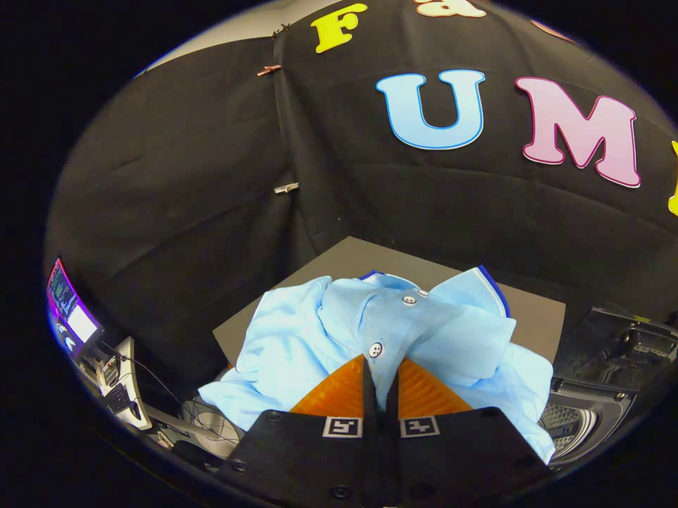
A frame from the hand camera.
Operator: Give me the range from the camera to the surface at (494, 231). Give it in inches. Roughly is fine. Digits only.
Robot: 23
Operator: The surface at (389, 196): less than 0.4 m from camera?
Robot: No.
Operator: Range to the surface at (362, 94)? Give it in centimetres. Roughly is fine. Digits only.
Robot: 58
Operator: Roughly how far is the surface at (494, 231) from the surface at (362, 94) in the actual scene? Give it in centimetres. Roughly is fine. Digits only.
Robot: 69
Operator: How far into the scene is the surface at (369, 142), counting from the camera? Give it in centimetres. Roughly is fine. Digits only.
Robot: 69
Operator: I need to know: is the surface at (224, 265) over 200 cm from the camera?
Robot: No.
